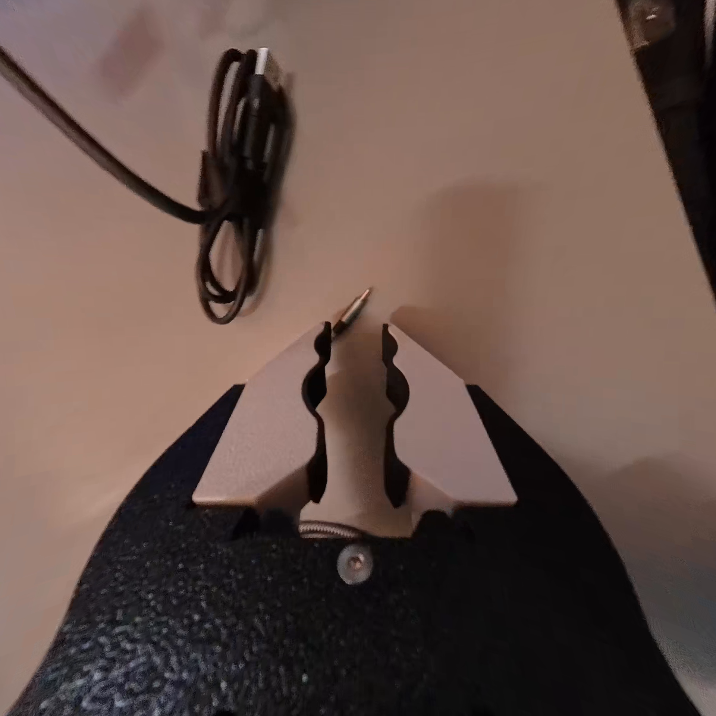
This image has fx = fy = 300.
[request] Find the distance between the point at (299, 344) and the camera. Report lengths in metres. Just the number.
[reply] 0.117
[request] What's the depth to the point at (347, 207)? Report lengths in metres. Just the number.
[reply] 0.166
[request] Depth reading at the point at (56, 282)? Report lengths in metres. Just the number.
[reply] 0.183
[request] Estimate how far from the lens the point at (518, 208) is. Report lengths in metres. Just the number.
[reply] 0.159
